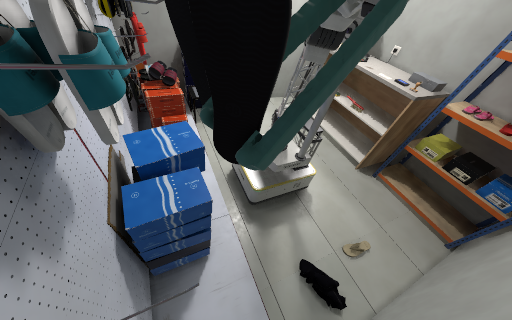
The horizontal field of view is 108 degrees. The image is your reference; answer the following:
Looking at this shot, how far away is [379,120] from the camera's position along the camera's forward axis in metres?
2.118

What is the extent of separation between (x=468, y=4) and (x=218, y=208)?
2.742m

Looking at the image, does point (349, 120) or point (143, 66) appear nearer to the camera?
point (143, 66)

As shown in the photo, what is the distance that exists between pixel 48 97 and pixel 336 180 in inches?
85.75

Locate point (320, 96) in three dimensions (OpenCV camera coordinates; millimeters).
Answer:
(77, -76, 222)

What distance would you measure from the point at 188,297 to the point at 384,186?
7.205 ft

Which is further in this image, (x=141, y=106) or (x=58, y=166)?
(x=141, y=106)

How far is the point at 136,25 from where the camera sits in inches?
46.20

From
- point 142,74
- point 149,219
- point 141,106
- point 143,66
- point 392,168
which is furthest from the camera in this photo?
point 392,168

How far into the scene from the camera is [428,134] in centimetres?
200.4

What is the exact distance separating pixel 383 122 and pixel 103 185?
8.207 ft

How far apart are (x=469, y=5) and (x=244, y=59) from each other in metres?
2.644

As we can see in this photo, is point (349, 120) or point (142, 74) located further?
point (349, 120)

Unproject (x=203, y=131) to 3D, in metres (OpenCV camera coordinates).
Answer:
(-0.635, -0.345, 2.259)

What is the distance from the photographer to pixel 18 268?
11.60 inches

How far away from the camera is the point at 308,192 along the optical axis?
6.187 feet

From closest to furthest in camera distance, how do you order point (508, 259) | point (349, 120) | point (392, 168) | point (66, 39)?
point (66, 39), point (508, 259), point (392, 168), point (349, 120)

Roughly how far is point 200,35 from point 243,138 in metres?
0.122

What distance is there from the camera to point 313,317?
3.903 ft

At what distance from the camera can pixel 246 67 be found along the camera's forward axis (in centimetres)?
18.6

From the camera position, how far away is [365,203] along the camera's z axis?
1.914m

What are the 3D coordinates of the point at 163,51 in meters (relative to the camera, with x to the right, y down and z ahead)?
(-1.029, -1.207, 2.077)

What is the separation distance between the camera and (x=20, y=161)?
343mm
